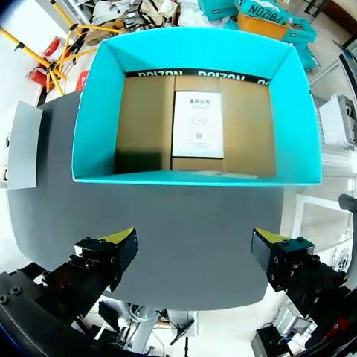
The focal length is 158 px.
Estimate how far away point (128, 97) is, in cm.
33.9
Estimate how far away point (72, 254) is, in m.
0.35
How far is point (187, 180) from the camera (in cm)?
20.6
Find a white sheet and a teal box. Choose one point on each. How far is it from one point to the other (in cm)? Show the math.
White sheet: pixel (196, 123), depth ≈ 34.7 cm
Teal box: pixel (195, 52), depth ≈ 25.6 cm
Offset across the image ≈ 14.2 cm
Depth offset = 34.7 − 25.6 = 9.1 cm
Straight-line distance = √(offset across the image² + depth offset²) = √(14.2² + 9.1²) = 16.9 cm
